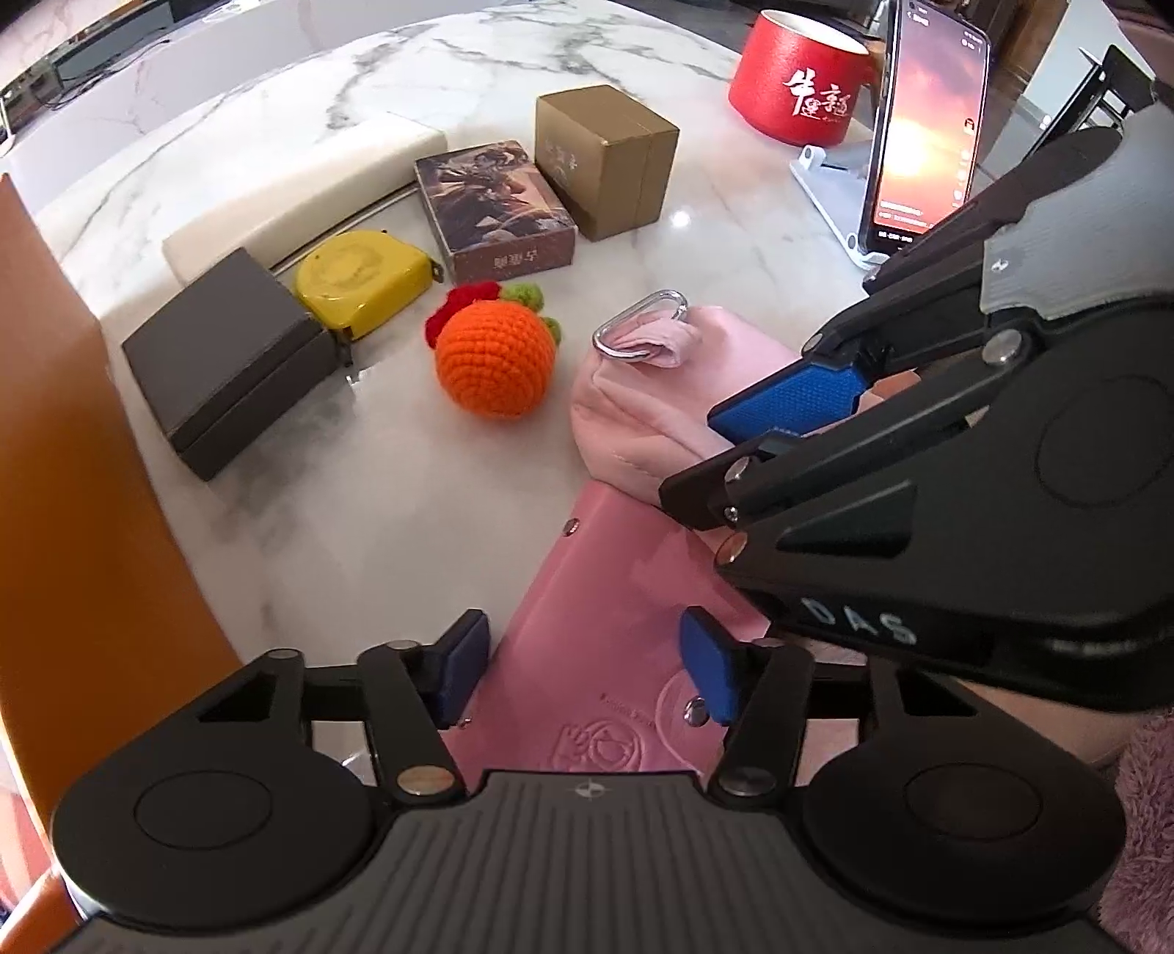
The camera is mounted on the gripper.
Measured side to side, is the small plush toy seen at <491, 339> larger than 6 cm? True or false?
False
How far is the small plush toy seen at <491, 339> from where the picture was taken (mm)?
The depth is 167 mm.
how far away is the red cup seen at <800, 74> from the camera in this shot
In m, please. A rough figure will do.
Roughly 0.26 m from the viewpoint.
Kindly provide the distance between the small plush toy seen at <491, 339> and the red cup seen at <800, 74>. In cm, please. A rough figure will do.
Roughly 30 cm in a straight line.
